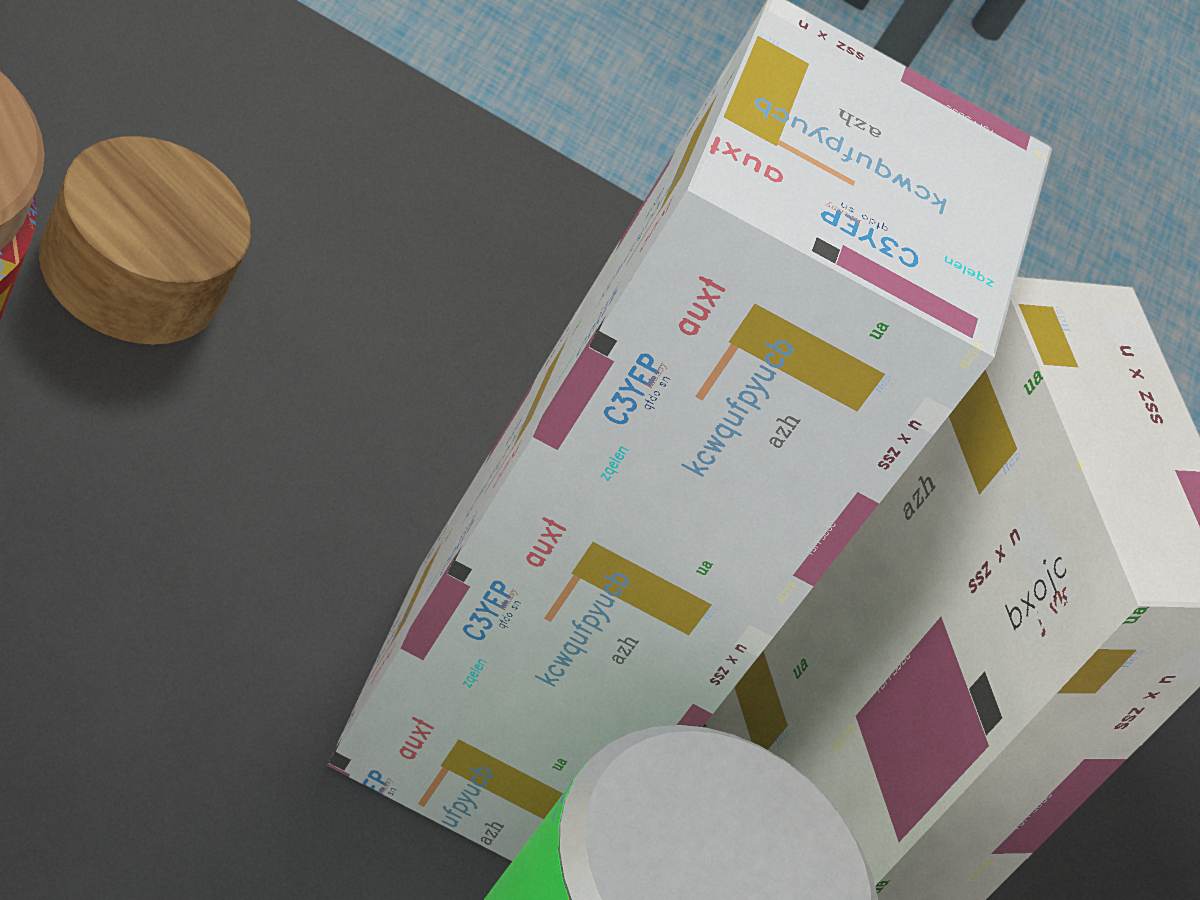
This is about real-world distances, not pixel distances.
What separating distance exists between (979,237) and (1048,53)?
1.847m

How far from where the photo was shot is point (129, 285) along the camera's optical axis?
2.431 feet

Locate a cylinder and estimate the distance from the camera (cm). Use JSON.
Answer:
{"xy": [144, 240], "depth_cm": 74.5}

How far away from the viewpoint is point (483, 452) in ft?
2.577

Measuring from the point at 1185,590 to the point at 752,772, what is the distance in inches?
3.96

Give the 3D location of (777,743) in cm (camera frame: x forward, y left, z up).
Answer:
(72.3, -4.6, -7.5)

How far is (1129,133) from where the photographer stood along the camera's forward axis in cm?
234.9

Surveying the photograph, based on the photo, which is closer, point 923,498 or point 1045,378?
point 1045,378

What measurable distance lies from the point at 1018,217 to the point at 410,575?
0.750ft

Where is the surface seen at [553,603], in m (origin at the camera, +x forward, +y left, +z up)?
(0.636, 0.010, -0.035)

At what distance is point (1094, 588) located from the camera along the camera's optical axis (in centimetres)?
60.9

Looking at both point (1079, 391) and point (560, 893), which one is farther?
point (1079, 391)

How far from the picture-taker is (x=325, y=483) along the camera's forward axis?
2.478 feet

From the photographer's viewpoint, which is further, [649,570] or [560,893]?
[649,570]

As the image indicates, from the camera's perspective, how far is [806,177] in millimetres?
563

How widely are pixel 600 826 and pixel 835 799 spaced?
0.130 meters

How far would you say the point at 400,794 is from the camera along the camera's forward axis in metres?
0.698

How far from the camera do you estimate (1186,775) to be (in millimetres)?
819
